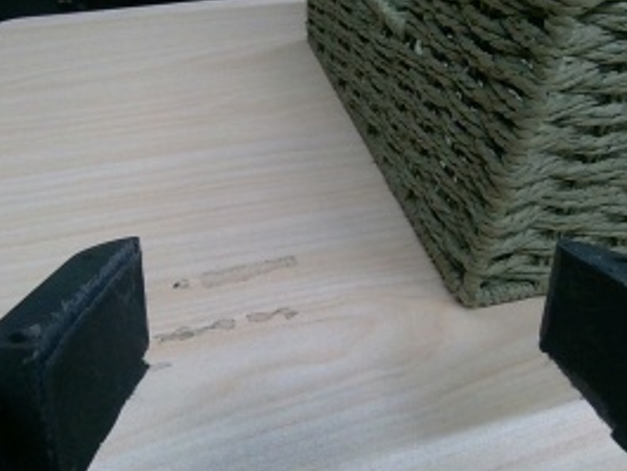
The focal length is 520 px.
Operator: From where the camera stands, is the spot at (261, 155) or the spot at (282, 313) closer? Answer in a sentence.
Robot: Between the spot at (261, 155) and the spot at (282, 313), the one closer to the camera is the spot at (282, 313).
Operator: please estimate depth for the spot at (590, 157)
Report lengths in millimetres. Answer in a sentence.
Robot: The estimated depth of the spot at (590, 157) from the camera is 166 mm.
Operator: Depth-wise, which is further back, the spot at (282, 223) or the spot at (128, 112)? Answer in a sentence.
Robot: Between the spot at (282, 223) and the spot at (128, 112), the more distant from the lens is the spot at (128, 112).
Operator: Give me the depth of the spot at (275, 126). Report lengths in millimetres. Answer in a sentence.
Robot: The spot at (275, 126) appears at a camera distance of 298 mm.
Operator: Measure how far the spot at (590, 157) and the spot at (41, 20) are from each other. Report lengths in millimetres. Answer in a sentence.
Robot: The estimated distance from the spot at (41, 20) to the spot at (590, 157) is 414 mm.
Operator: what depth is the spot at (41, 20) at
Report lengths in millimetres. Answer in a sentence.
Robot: From the viewpoint of this photo, the spot at (41, 20) is 402 mm away.
